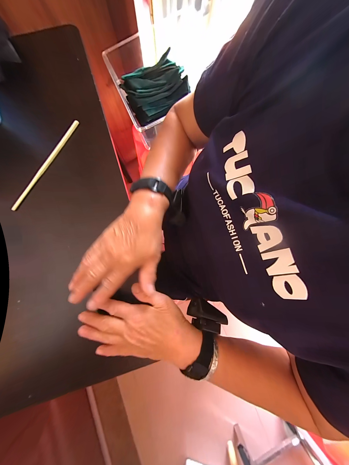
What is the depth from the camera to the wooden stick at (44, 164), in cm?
31.7
